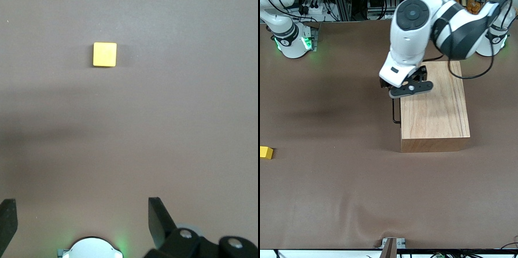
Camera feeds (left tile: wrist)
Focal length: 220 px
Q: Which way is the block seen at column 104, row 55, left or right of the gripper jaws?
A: right
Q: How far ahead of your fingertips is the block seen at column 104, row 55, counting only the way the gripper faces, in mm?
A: 343 millimeters
